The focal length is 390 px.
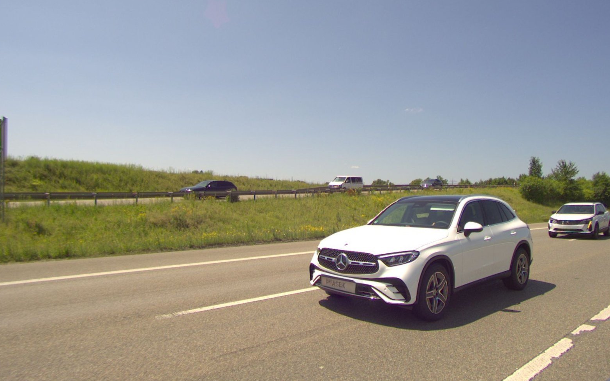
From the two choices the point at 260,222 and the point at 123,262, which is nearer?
the point at 123,262

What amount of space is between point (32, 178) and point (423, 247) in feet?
101

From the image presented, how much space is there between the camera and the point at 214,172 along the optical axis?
134 feet

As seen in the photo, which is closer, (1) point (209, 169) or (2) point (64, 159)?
(2) point (64, 159)

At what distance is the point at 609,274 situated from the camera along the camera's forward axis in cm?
824

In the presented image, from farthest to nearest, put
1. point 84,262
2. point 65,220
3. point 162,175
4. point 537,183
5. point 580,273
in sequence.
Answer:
point 537,183 → point 162,175 → point 65,220 → point 84,262 → point 580,273

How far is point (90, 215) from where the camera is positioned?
17.0m

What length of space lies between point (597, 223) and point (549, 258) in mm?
8779

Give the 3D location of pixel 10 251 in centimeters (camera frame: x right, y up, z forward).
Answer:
(-897, -179, 1147)

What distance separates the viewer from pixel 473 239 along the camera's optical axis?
224 inches

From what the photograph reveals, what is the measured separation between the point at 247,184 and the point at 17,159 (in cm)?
2009

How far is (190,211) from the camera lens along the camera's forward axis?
19.7 meters

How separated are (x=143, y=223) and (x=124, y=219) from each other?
35.8 inches

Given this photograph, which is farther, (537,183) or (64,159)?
(537,183)

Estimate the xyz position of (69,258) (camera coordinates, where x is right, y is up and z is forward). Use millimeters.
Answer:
(-6362, -1781, 10195)

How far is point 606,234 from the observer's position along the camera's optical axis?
19836 mm

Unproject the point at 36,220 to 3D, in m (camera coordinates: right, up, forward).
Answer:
(-10.65, -1.16, 15.00)

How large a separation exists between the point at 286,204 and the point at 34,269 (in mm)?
17745

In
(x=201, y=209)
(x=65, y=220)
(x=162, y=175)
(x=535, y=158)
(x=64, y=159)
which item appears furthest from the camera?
(x=535, y=158)

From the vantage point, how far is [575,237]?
17.8m

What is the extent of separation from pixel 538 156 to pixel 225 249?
231 ft

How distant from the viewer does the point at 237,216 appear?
21084mm

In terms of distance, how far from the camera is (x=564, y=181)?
68749mm
